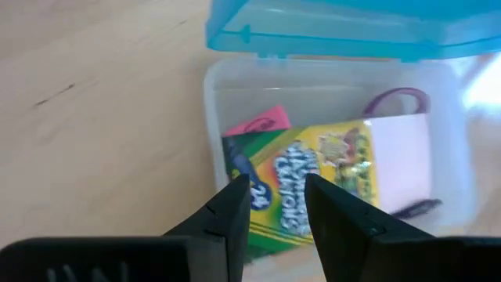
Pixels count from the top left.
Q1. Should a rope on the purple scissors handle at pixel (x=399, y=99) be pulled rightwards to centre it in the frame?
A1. No

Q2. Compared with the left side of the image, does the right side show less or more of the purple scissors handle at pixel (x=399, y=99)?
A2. More

